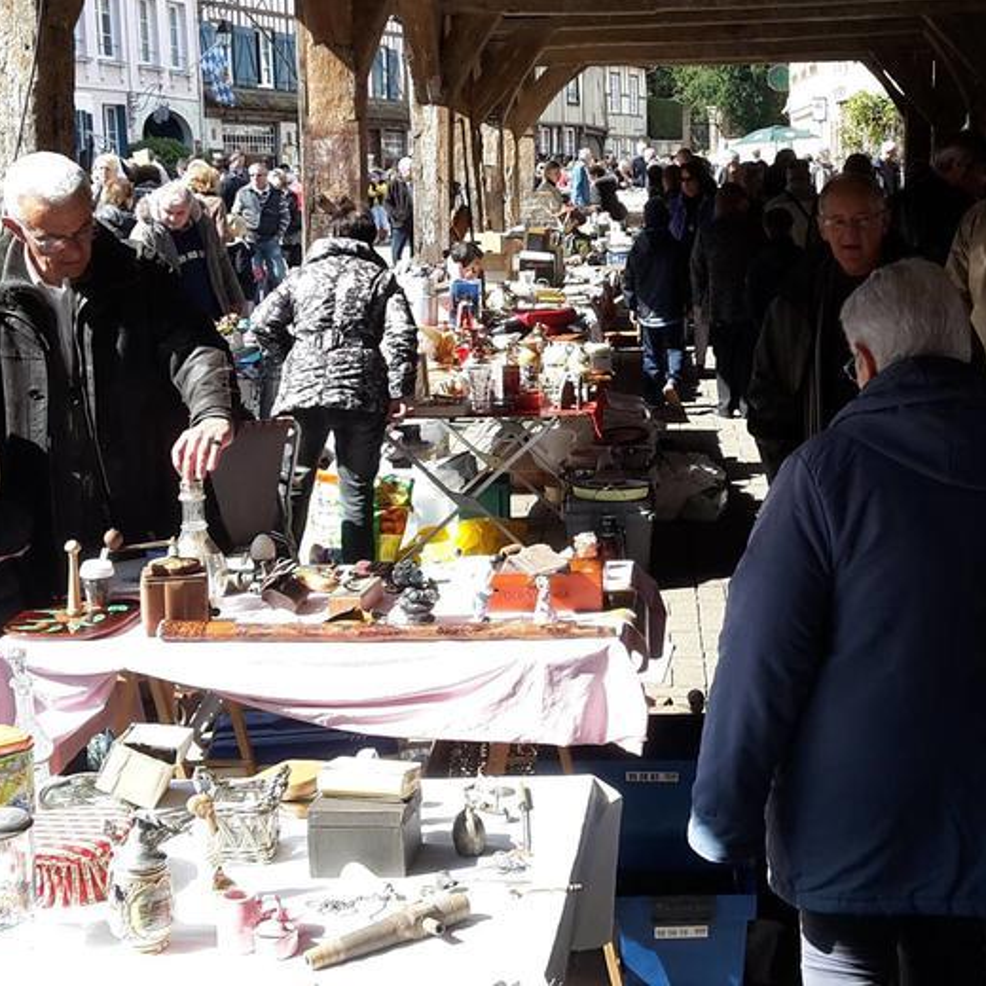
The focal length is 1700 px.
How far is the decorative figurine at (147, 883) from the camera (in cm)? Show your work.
Opposite edges: (144, 814), (141, 952)
True size ≈ 17.3 cm
Apparent size = √((144 − 141)² + (952 − 814)²) = 138 px
Distance from the camera = focal length × true size / apparent size = 1700 × 17.3 / 138 = 213.1 cm
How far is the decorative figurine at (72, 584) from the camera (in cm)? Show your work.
Opposite edges: (73, 540), (74, 620)
True size ≈ 17.0 cm
Apparent size = √((74 − 73)² + (620 − 540)²) = 80 px
Distance from the camera = focal length × true size / apparent size = 1700 × 17.0 / 80 = 361.2 cm
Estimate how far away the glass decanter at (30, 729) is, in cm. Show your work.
Opposite edges: (7, 650), (47, 781)
True size ≈ 28.5 cm
Apparent size = √((47 − 7)² + (781 − 650)²) = 137 px
Distance from the camera = focal length × true size / apparent size = 1700 × 28.5 / 137 = 353.6 cm
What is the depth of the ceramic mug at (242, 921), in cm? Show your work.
Opposite edges: (244, 889), (230, 954)
True size ≈ 8.3 cm
Apparent size = √((244 − 230)² + (954 − 889)²) = 66 px
Distance from the camera = focal length × true size / apparent size = 1700 × 8.3 / 66 = 213.8 cm
